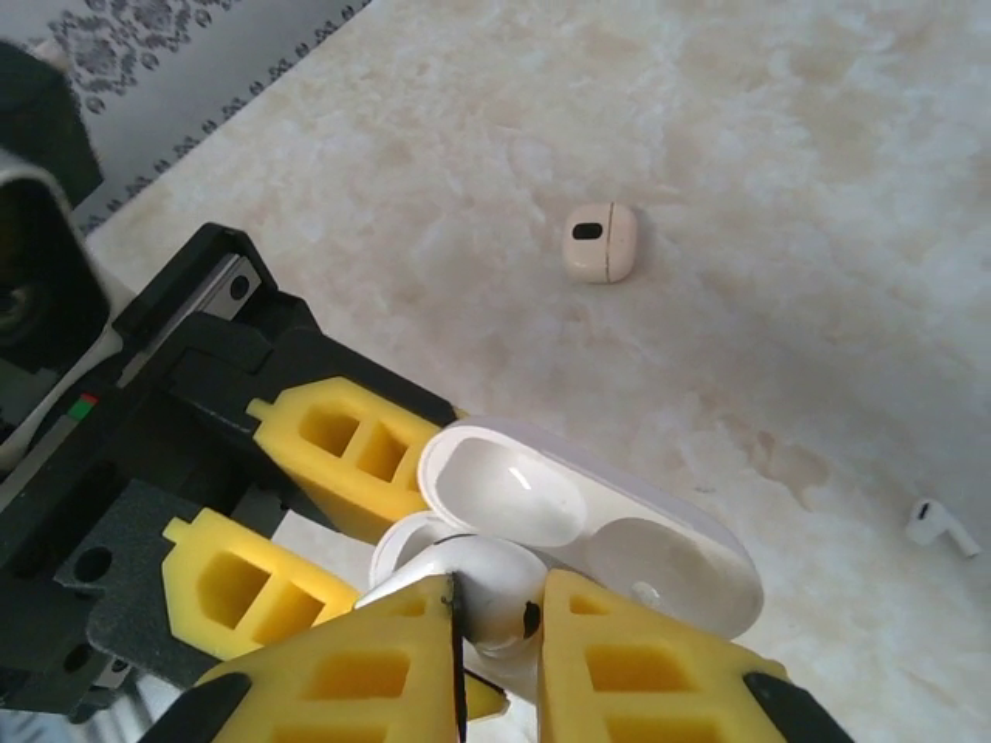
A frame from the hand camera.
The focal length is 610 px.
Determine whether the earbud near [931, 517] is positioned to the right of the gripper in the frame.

Yes

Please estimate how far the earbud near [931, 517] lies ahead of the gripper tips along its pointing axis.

15.7 centimeters in the pointing direction.

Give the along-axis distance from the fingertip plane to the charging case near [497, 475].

Around 1.8 centimeters to go.

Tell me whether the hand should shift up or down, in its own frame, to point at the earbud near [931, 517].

It's down.

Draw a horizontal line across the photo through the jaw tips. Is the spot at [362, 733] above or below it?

In the photo, the spot at [362, 733] is below the jaw tips.

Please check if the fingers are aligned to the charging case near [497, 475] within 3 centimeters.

Yes

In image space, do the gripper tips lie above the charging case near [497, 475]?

No.

